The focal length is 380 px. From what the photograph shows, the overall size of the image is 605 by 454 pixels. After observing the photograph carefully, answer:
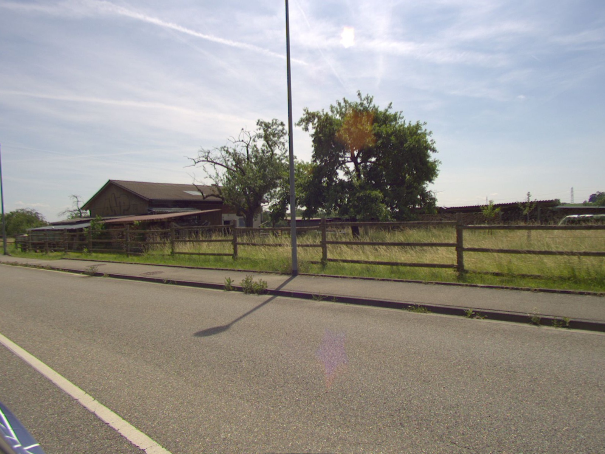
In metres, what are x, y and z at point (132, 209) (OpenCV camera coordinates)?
(-16.63, -1.72, 36.91)

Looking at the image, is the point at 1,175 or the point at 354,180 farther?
the point at 1,175

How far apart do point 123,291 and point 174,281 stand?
143 cm

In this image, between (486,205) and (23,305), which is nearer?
(23,305)

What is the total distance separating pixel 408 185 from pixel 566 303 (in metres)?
12.6

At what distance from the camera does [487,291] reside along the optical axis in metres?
7.29

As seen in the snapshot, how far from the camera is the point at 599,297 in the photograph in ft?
21.1

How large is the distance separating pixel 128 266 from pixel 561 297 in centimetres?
1443

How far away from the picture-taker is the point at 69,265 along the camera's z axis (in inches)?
678

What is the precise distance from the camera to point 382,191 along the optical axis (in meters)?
19.2

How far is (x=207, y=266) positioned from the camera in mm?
13092

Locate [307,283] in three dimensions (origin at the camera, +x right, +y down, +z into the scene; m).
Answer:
(0.13, 1.35, 9.35)

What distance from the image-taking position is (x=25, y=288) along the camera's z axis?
11.1 meters

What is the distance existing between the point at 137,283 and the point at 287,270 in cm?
475

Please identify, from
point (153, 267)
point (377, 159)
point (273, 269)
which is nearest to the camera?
point (273, 269)

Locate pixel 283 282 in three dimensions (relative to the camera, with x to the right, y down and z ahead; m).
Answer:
(-0.49, 1.38, 9.71)

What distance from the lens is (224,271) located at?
12068 millimetres

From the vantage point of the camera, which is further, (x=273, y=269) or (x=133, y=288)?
(x=273, y=269)

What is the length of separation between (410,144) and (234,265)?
35.5 feet

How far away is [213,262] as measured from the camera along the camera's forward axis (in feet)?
45.5

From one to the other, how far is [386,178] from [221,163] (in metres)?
12.5

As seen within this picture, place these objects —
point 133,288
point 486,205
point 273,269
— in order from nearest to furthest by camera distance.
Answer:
point 133,288, point 273,269, point 486,205

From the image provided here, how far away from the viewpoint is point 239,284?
9.72m
